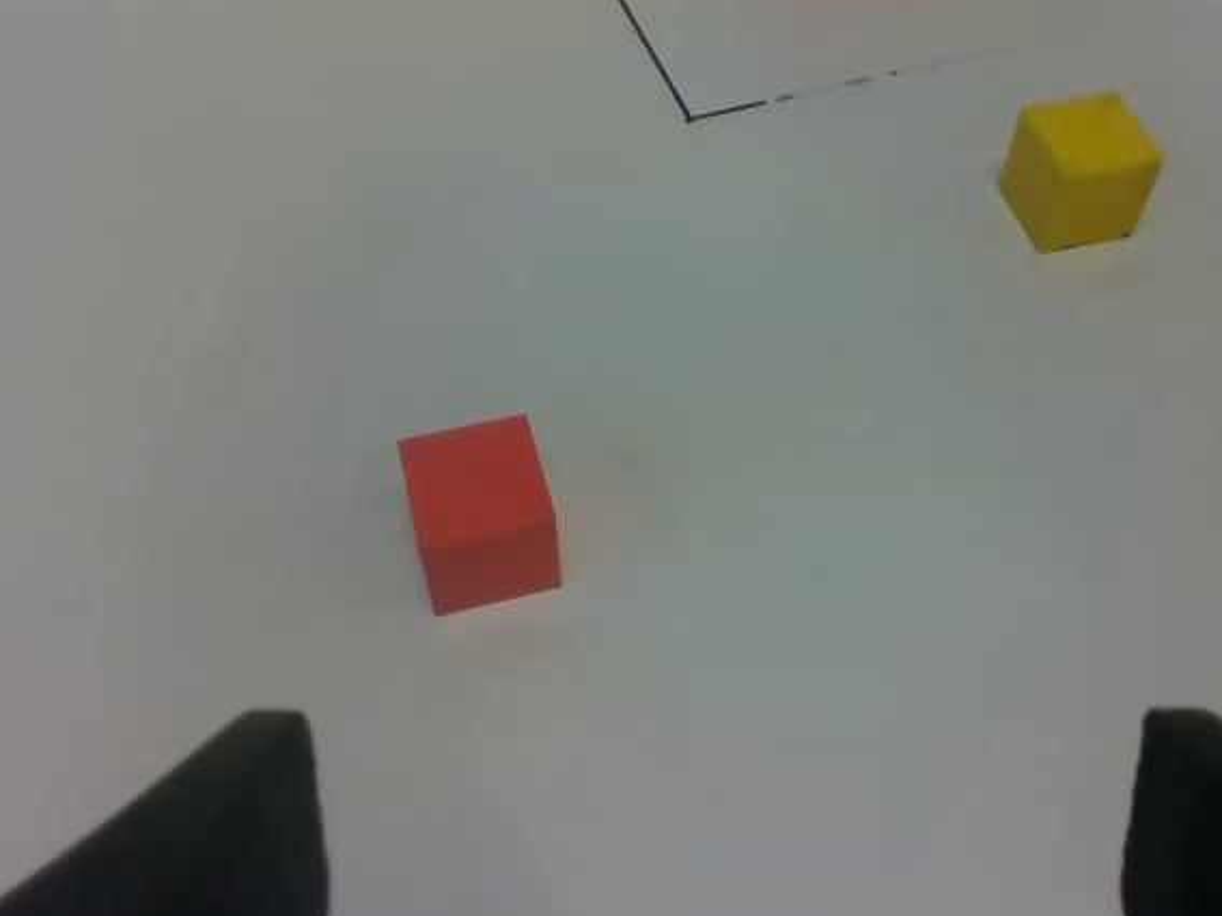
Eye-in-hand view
Quick one: is the yellow cube at (x=1085, y=162) under 1.7 inches wide?
no
depth check: the red block at (x=477, y=481) vs the yellow cube at (x=1085, y=162), which is farther
the yellow cube
What gripper opening do I need for the red block at (x=477, y=481)?
approximately 1.6 inches
